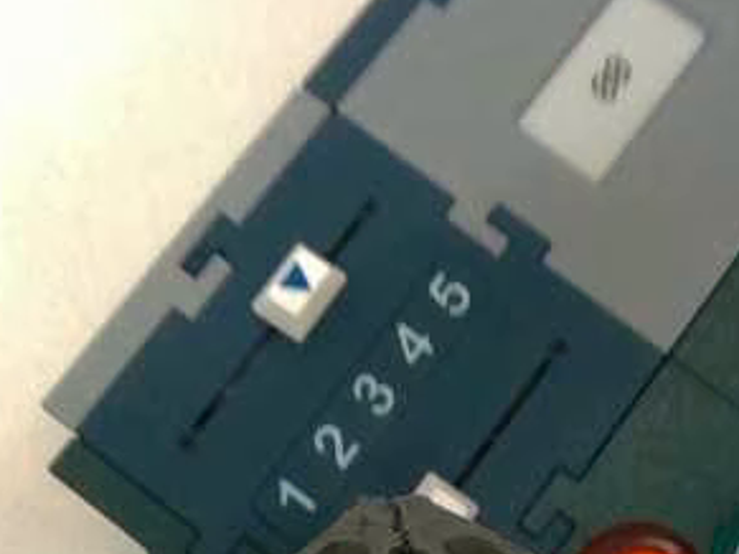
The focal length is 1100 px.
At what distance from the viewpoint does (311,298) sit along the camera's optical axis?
0.809 feet

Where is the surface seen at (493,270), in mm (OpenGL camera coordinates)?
(30, 1, -266)

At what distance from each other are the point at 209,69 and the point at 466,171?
12.5cm

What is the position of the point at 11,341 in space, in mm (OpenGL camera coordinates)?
(-113, -20, -341)

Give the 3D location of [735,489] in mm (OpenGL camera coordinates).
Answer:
(85, -50, -257)

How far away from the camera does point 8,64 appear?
1.174ft

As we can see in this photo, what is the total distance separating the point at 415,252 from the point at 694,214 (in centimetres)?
6.9

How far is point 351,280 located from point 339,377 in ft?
0.077

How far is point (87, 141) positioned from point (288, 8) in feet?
0.257

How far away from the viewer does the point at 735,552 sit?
24.9 centimetres

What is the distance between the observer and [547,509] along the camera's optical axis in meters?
0.254

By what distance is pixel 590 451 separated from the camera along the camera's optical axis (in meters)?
0.257

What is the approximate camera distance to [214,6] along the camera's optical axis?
365mm

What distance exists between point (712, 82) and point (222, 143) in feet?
0.506

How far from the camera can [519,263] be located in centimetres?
26.7

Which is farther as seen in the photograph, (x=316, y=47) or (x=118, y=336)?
(x=316, y=47)

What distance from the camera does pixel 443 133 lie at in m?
0.273

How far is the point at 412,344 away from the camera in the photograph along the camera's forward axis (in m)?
0.260

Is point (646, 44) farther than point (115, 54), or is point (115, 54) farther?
point (115, 54)

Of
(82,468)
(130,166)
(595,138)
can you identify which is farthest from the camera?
(130,166)

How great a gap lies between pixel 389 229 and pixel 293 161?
29 mm

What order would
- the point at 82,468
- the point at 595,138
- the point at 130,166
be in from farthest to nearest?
1. the point at 130,166
2. the point at 595,138
3. the point at 82,468
